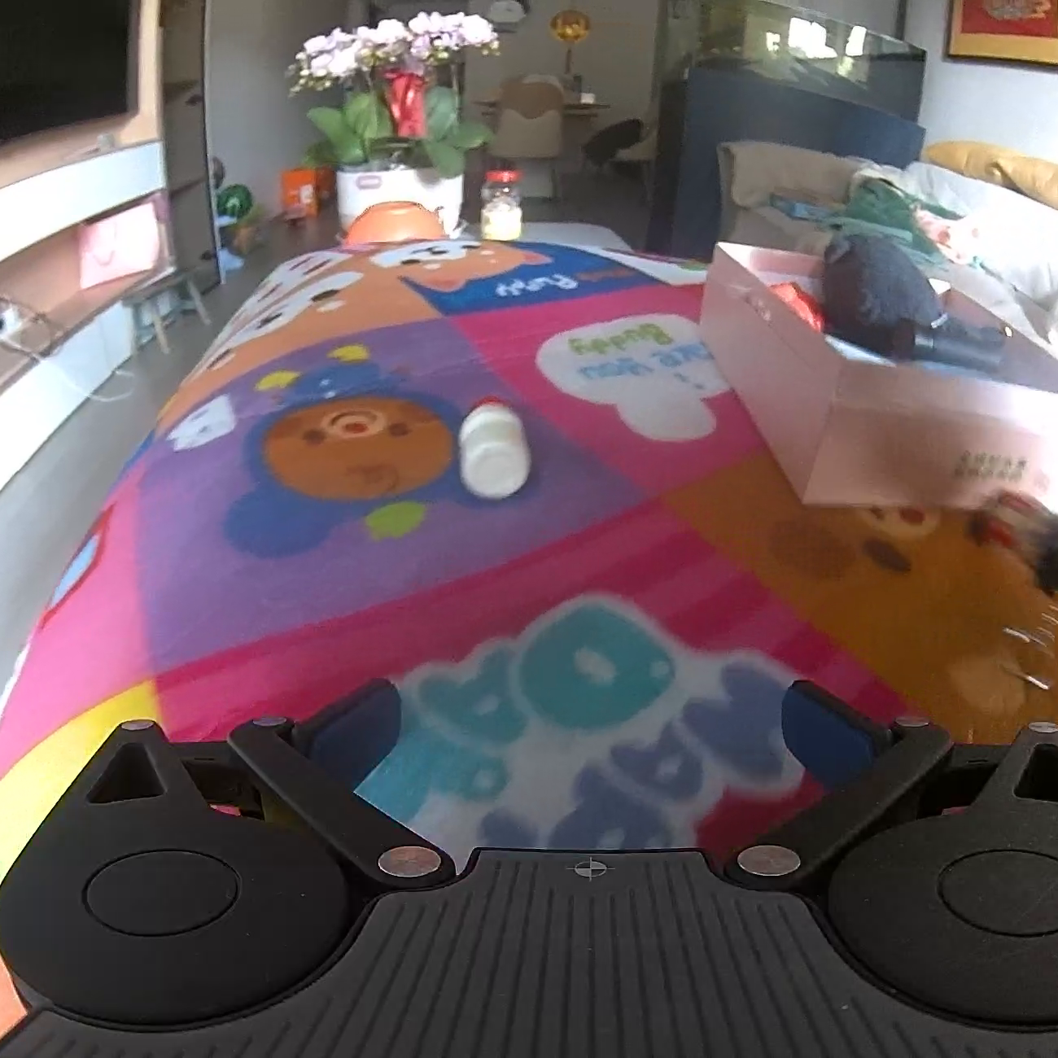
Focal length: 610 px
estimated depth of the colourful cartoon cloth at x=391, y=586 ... 0.192 m
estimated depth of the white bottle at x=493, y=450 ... 0.227 m
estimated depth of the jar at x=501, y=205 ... 1.071 m
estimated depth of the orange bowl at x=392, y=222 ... 0.753 m
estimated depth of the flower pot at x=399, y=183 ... 0.940 m
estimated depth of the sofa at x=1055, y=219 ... 1.074 m
